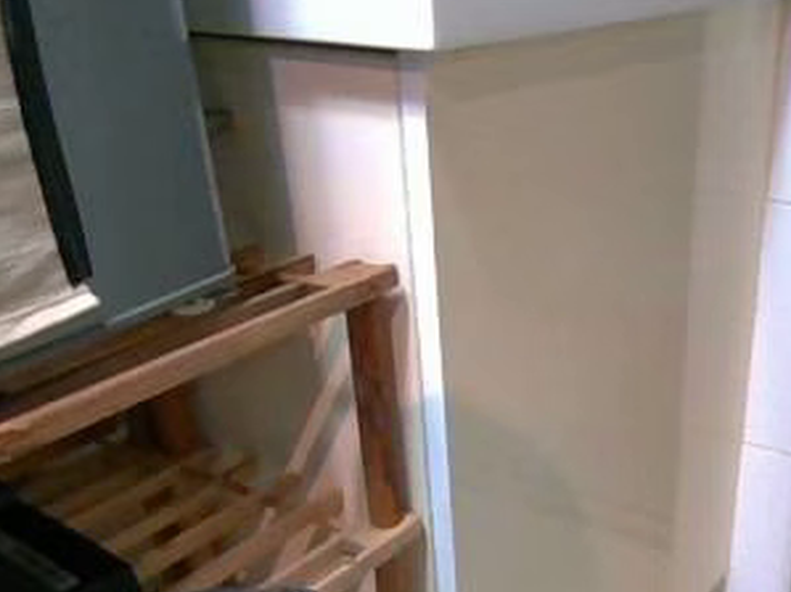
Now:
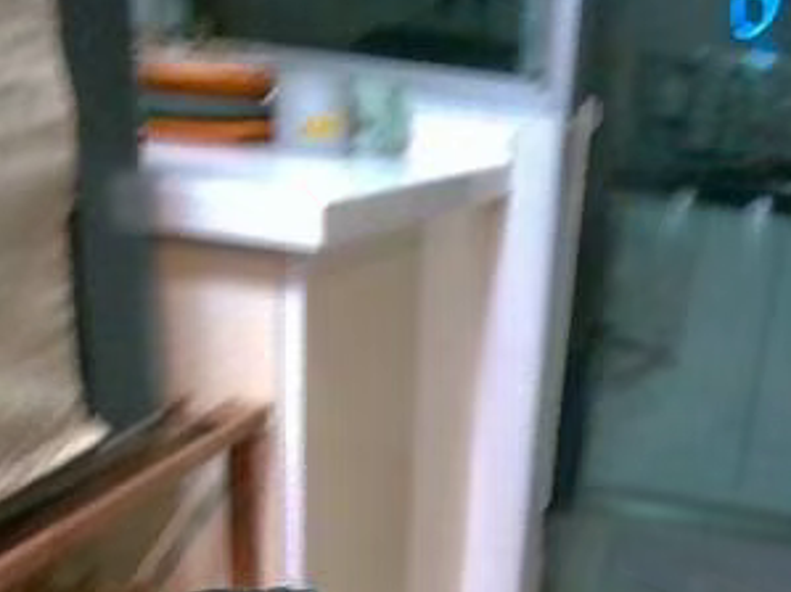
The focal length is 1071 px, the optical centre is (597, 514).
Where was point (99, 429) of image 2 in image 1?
[91, 296]
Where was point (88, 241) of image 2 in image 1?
[45, 41]
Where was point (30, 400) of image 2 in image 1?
out of view
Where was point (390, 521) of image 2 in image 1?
[608, 411]
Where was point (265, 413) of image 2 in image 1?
[395, 273]
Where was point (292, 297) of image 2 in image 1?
[417, 118]
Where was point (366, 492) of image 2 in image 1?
[563, 376]
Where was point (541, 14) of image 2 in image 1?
out of view
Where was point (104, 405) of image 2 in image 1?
[107, 261]
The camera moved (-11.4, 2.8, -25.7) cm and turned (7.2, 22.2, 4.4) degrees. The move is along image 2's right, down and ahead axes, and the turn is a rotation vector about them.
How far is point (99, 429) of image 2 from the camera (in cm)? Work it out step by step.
Match in image 1: (91, 296)
Lens distortion: small
Without the rotation = (91, 296) rotated by (-7.2, -22.2, -4.4) degrees = (-570, 457)
Disparity in x = -570 - 99 = -669 px
Pixels from centre = -570 - 597 = -1167 px
Depth = (focal length * move right - pixels from centre * move ahead) / disparity = (1071 * (-11.4) - (-1167) * (-25.7)) / (-669) = (-12209.4 - 29991.9) / (-669) = -42201.3 / (-669) = 63.1 cm
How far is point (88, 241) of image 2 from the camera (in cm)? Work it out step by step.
Match in image 1: (45, 41)
Lens distortion: small
Without the rotation = (45, 41) rotated by (-7.2, -22.2, -4.4) degrees = (-644, 132)
Disparity in x = -644 - 88 = -732 px
Pixels from centre = -644 - 597 = -1241 px
Depth = (focal length * move right - pixels from centre * move ahead) / disparity = (1071 * (-11.4) - (-1241) * (-25.7)) / (-732) = (-12209.4 - 31893.7) / (-732) = -44103.1 / (-732) = 60.3 cm
